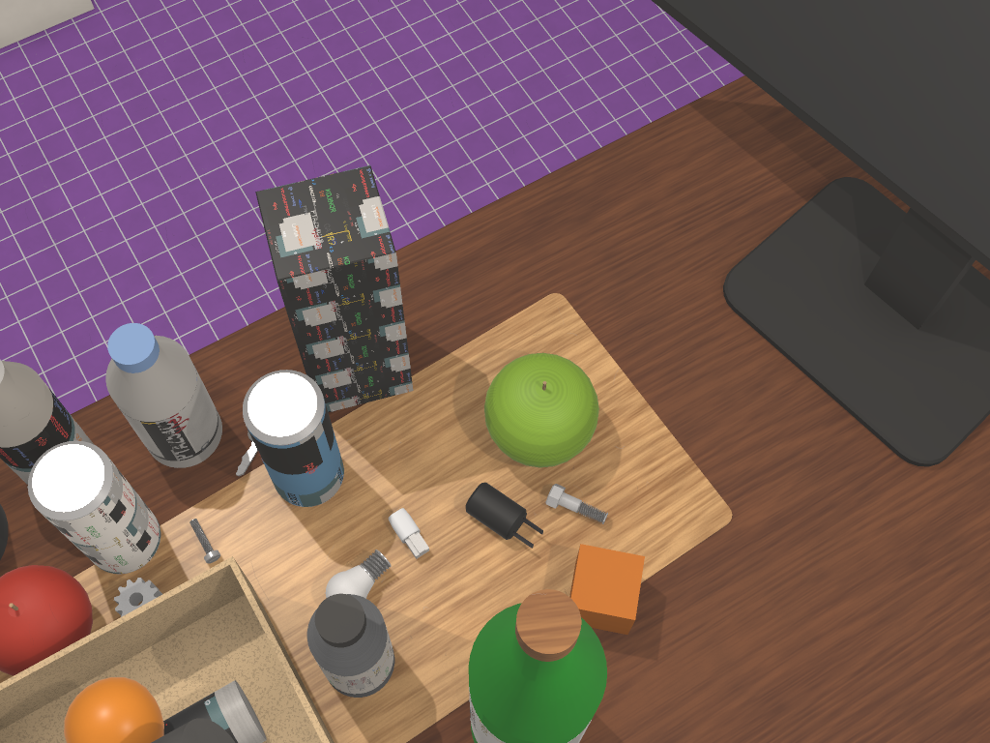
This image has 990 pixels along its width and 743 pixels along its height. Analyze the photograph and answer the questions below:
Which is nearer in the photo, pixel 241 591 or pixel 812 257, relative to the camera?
pixel 241 591

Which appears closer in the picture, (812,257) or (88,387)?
(812,257)

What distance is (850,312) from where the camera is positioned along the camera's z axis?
95.3 cm

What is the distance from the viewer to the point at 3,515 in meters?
0.878

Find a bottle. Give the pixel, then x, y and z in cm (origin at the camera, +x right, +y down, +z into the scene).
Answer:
(161, 397), at (-22.2, 1.7, 80.2)

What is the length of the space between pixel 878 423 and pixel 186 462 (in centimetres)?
52.2

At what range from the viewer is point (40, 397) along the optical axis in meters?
0.791

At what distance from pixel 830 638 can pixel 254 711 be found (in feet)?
1.333

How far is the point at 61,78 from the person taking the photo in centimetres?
217.0

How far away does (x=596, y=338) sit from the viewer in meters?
0.950

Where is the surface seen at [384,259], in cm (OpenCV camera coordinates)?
(-6.8, -6.9, 74.2)

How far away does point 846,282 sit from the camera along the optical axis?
3.164 feet

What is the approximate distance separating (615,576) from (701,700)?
10.8cm

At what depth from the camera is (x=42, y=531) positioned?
0.880 metres

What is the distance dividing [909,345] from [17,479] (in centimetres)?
68.8

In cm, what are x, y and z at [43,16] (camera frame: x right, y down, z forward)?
(-81.9, -64.4, 218.7)

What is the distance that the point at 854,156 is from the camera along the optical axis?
0.856m

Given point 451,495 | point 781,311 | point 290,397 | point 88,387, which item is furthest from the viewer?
point 88,387
